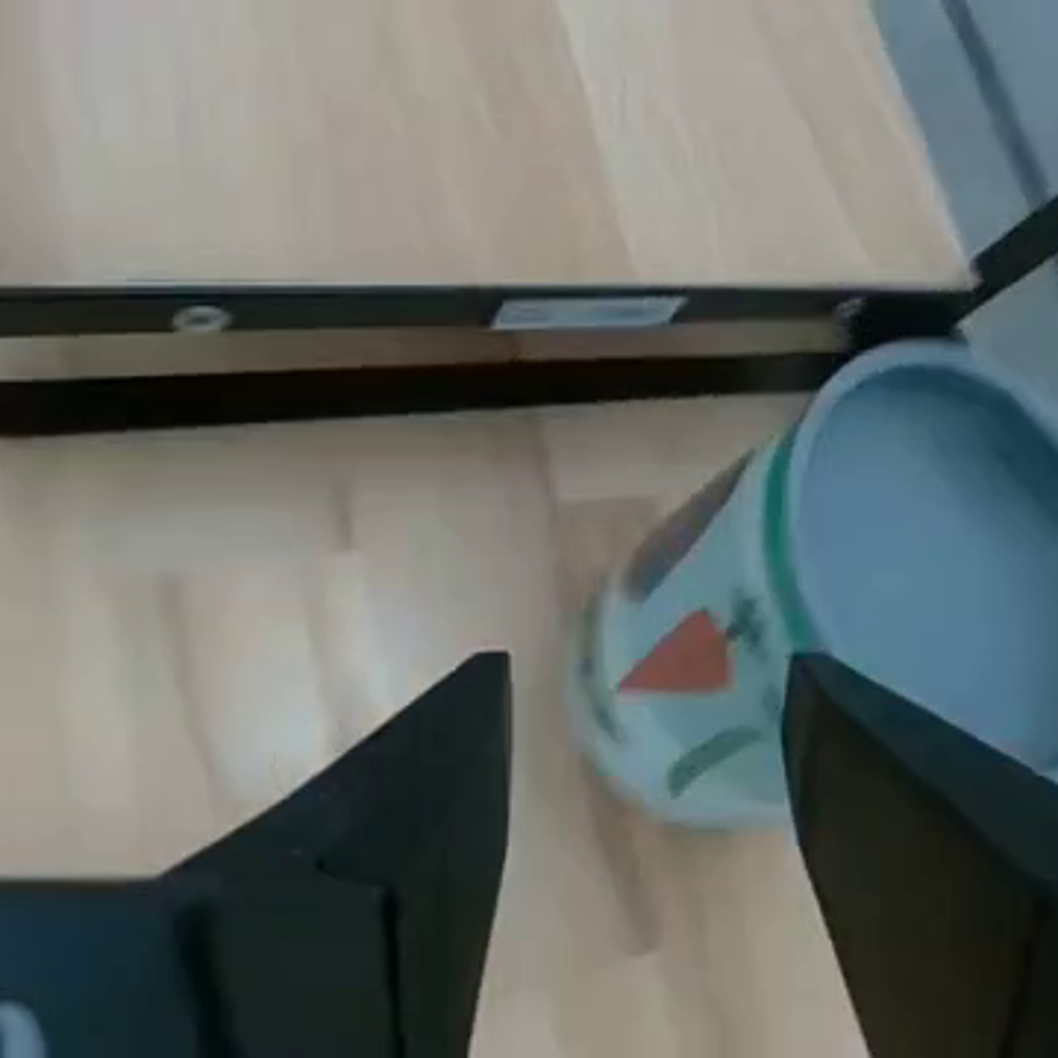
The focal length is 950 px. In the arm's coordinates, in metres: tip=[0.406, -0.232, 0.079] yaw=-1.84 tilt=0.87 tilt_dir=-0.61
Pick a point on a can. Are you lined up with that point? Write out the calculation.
Can: at (900, 589)
Where the gripper would land if it went straight down: (463, 805)
Offset right in the image ~ 0.038 m
Offset up in the image ~ 0.019 m
Image right, in the arm's axes = (cos(yaw), sin(yaw)) = (cos(-1.84), sin(-1.84)) = (-0.266, -0.964)
Image up, in the arm's axes = (-sin(yaw), cos(yaw)) = (0.964, -0.266)
Move = offset right * image right + offset up * image up = 0.038 * (-0.266, -0.964) + 0.019 * (0.964, -0.266) = (0.008, -0.042) m
Goal = tip + move = (0.406, -0.232) + (0.008, -0.042) = (0.414, -0.274) m
Length of the move = sqrt(0.008**2 + (-0.042)**2) = 0.043 m
Lined up (within 0.02 m)? 0.043 >= 0.02, so no
